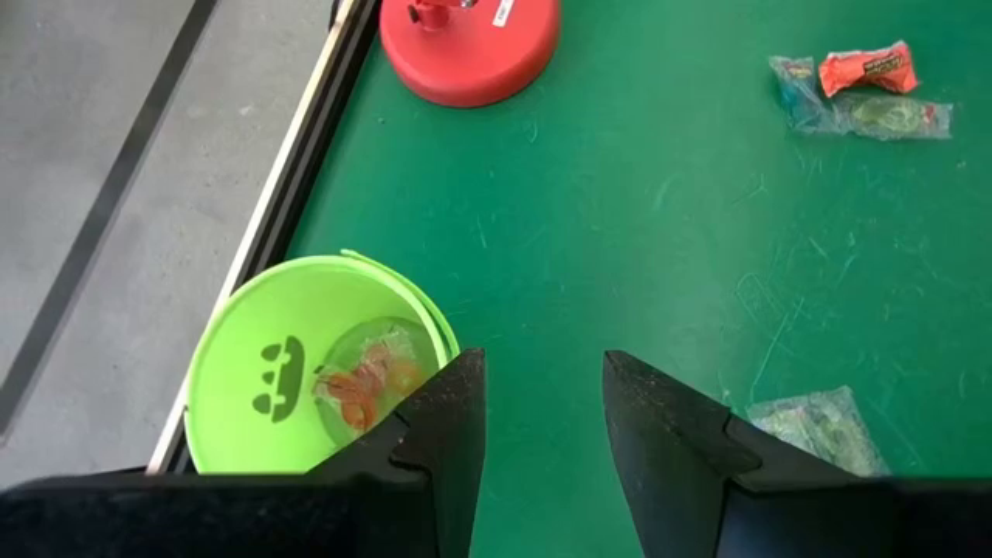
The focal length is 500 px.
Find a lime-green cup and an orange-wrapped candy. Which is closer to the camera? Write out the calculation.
Lime-green cup: at (256, 433), depth: about 31.0 cm
Orange-wrapped candy: at (879, 68), depth: about 35.5 cm
Depths: 31.0 < 35.5
Closer: lime-green cup
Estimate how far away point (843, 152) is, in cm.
36.7
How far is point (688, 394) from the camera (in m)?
0.083
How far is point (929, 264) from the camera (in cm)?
34.5
